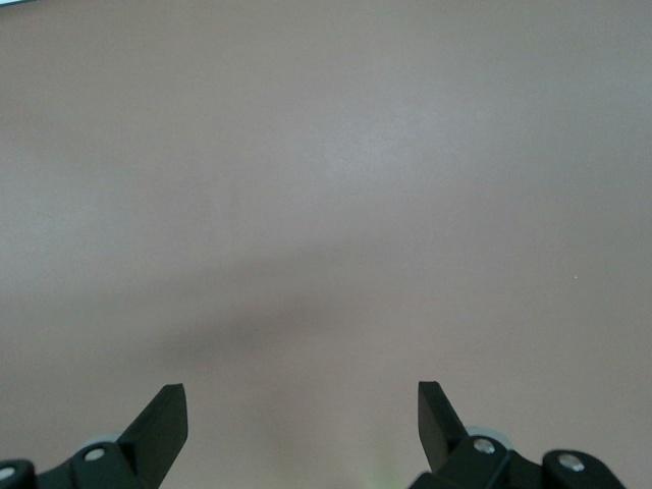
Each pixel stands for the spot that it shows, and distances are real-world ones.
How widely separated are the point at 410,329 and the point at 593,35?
0.538 m

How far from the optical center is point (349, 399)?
67.9cm

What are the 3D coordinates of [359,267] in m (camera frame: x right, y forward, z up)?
(0.050, 0.648, -0.035)

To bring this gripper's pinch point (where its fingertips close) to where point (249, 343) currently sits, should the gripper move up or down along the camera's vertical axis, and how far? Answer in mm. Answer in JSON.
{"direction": "down", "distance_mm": 106}

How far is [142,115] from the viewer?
0.618 meters

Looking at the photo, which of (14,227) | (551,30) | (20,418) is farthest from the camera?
(20,418)

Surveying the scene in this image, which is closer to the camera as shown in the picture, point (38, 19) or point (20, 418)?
point (38, 19)

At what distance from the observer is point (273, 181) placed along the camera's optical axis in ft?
2.070

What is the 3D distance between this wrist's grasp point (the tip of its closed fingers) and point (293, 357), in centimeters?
52.4

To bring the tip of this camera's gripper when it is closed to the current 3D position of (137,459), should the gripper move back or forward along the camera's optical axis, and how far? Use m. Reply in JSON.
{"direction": "back", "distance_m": 0.048}

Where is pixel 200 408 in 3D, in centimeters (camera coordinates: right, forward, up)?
(-22.4, 68.3, -28.2)

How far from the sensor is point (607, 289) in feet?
2.128

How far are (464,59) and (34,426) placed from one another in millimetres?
950

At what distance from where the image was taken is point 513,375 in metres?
0.670

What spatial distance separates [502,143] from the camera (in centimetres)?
61.9

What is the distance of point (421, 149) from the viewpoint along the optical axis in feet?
2.040

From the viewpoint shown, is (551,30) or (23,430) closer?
(551,30)

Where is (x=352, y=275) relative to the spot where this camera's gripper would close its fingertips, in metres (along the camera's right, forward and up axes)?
(0.051, 0.486, 0.011)

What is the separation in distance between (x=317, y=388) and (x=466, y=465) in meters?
0.610

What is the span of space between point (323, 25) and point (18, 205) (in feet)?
1.867

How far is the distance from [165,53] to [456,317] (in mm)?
628

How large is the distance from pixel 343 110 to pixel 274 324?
1.197ft

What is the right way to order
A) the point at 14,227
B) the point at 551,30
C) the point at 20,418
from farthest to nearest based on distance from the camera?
1. the point at 20,418
2. the point at 14,227
3. the point at 551,30

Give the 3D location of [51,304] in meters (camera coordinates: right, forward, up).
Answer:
(-0.469, 0.660, -0.098)

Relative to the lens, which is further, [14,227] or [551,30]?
[14,227]

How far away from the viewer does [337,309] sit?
658mm

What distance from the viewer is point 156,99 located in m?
0.615
